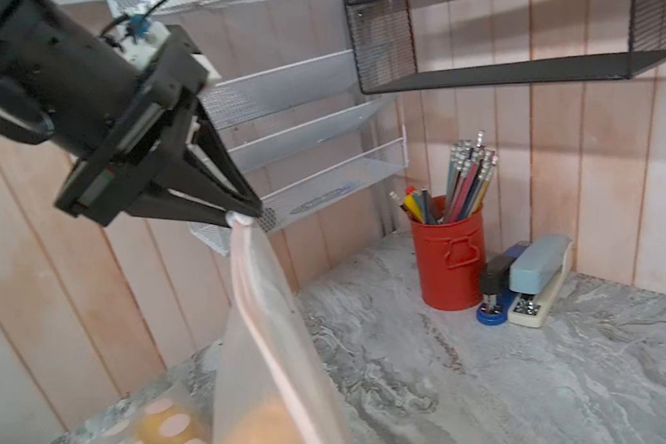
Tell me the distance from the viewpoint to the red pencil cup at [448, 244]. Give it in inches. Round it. 21 in or so.
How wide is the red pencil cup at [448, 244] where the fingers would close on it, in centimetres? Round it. Around 9 cm across.
